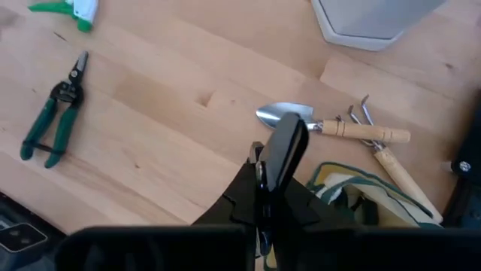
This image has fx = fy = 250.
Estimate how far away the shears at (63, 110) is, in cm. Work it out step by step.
True size ≈ 4.7 cm
Endpoints: (47, 101), (76, 118)
Apparent size = √((76 − 47)² + (118 − 101)²) = 34 px
Depth = focal length × true size ÷ apparent size = 250 × 4.7 ÷ 34 = 34.6 cm
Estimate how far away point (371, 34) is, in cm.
27.6
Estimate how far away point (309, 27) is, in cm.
32.0
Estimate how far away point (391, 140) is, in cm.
26.8
